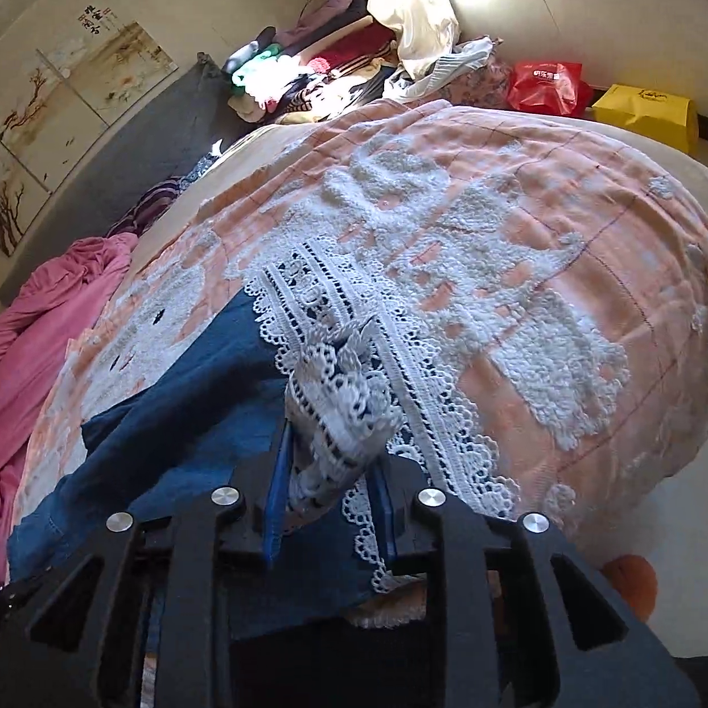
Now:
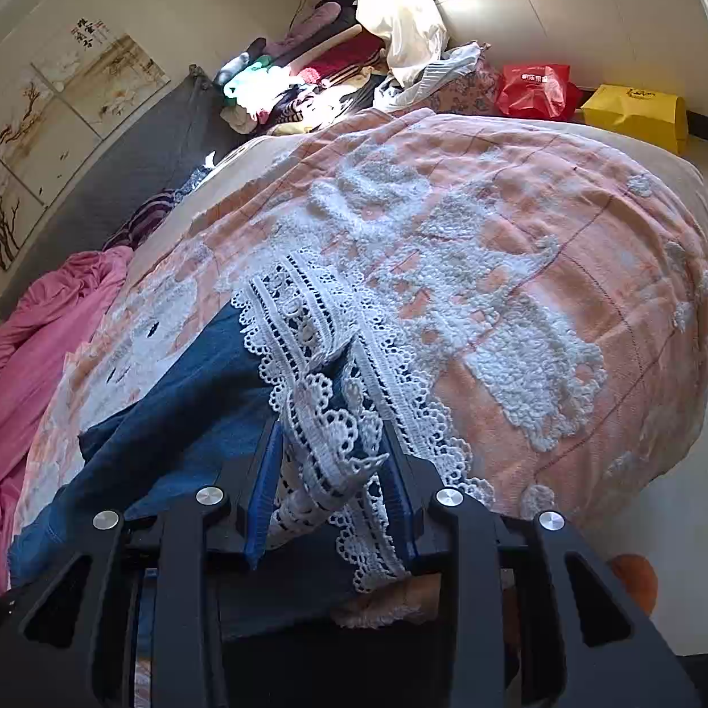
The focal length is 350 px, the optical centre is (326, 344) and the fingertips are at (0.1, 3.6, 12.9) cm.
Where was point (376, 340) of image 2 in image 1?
[398, 332]
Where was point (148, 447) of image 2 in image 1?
[156, 439]
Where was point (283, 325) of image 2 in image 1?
[301, 314]
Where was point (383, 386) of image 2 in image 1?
[407, 380]
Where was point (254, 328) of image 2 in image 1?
[270, 316]
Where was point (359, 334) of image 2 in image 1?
[381, 326]
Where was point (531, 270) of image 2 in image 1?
[556, 266]
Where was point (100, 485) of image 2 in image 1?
[104, 476]
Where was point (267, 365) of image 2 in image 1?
[284, 355]
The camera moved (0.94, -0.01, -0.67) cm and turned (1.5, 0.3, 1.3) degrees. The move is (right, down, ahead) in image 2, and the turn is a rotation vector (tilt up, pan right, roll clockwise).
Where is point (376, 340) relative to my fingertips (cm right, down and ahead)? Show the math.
Match in image 1: (398, 332)
Lens distortion: small
Corrected for the turn = (398, 332) rotated by (-1.5, -0.3, -1.3) degrees = (396, 340)
Parallax in x = 396 - 376 = 20 px
Pixels from centre = 396 - 326 = 70 px
Depth = (focal length * move right - pixels from centre * move ahead) / parallax = (350 * 0.94 - 70 * (-0.67)) / 20 = (329 - (-46.9)) / 20 = 375.9 / 20 = 18.8 cm
Right of the camera = (x - centre x) * depth / focal length = (376 - 326) * 18.8 / 350 = 2.7 cm
Down from the camera = (y - centre y) * depth / focal length = (340 - 344) * 18.8 / 350 = -0.2 cm
From the fingertips = (right, down, depth) - fingertips = (2.7, -0.2, 18.8) - (0.1, 3.6, 12.9) = (2.6, -3.8, 5.9) cm
Would the fingertips close on that exact spot? no
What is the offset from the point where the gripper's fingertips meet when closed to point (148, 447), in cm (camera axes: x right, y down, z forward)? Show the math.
Match in image 1: (156, 439)
Lens distortion: too large to triangulate
Estimated depth ≈ 20.8 cm
Right of the camera ≈ -12.1 cm
Down from the camera ≈ 7.0 cm
From the fingertips = (right, down, depth) - fingertips = (-12.1, 7.0, 20.8) - (0.1, 3.6, 12.9) = (-12.2, 3.4, 7.9) cm
Would the fingertips close on that exact spot? no
